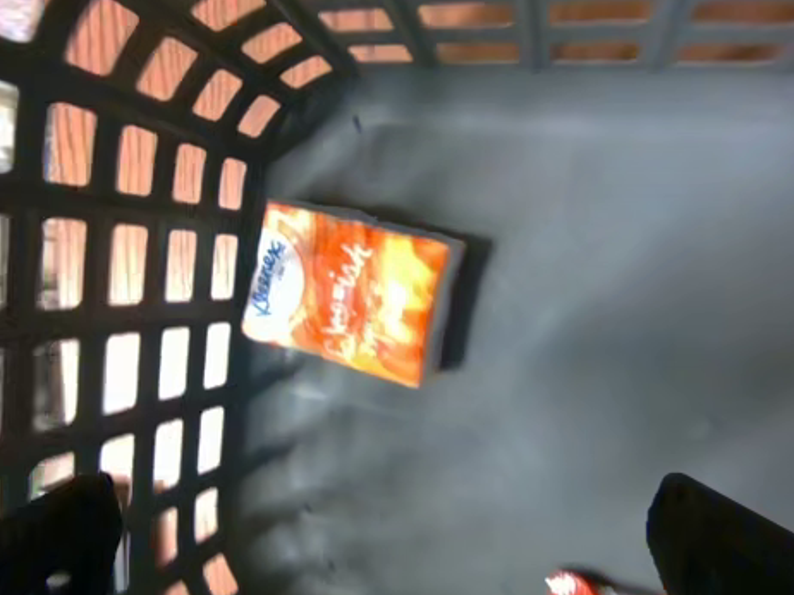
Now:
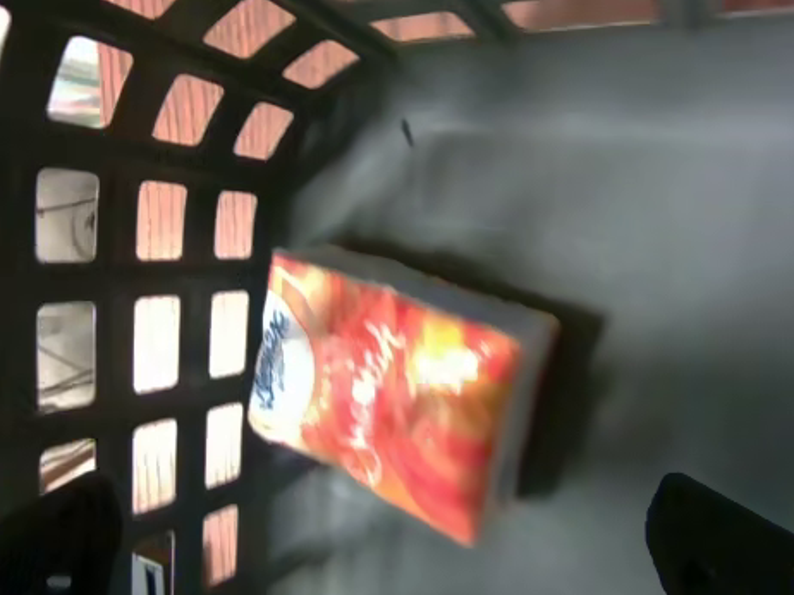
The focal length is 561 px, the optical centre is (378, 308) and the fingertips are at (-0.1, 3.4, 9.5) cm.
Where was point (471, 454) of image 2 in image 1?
[419, 321]
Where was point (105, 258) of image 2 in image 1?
[157, 195]
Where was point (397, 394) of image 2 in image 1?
[368, 288]
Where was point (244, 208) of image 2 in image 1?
[238, 172]
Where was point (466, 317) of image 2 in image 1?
[413, 234]
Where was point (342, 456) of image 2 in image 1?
[324, 341]
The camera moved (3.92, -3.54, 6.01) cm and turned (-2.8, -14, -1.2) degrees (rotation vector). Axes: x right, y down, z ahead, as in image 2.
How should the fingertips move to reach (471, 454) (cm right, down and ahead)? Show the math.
Same point in image 1: (419, 321)
Lens distortion: small
With the camera's turn undone = (419, 321) rotated by (2.8, 14, 1.2) degrees = (562, 296)
Disparity in y = 296 - 454 = -158 px
Pixels from centre = 296 - 308 = -12 px
Depth = (focal length × move down - pixels from centre × move ahead) / disparity = (561 × (-3.54) - (-12) × 6.01) / (-158) = (-1985.94 - (-72.12)) / (-158) = -1913.82 / (-158) = 12.1 cm
Right of the camera = (x - centre x) × depth / focal length = (471 - 378) × 12.1 / 561 = 2.0 cm
Down from the camera = (y - centre y) × depth / focal length = (454 - 308) × 12.1 / 561 = 3.1 cm
Offset = (right, down, depth) - fingertips = (2.0, 3.1, 12.1) - (-0.1, 3.4, 9.5) = (2.1, -0.3, 2.6) cm
Between the fingers? no
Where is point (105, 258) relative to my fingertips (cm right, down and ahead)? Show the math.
Same point in image 1: (157, 195)
Lens distortion: small
With the camera's turn undone = (157, 195) rotated by (2.8, 14, 1.2) degrees = (305, 171)
Disparity in x = 305 - 105 = 200 px
Pixels from centre = 305 - 378 = -73 px
Depth = (focal length × move right - pixels from centre × move ahead) / disparity = (561 × 3.92 - (-73) × 6.01) / 200 = (2199.12 - (-438.73)) / 200 = 2637.85 / 200 = 13.2 cm
Right of the camera = (x - centre x) × depth / focal length = (105 - 378) × 13.2 / 561 = -6.4 cm
Down from the camera = (y - centre y) × depth / focal length = (258 - 308) × 13.2 / 561 = -1.2 cm
Offset = (right, down, depth) - fingertips = (-6.4, -1.2, 13.2) - (-0.1, 3.4, 9.5) = (-6.3, -4.6, 3.7) cm
Between the fingers? no
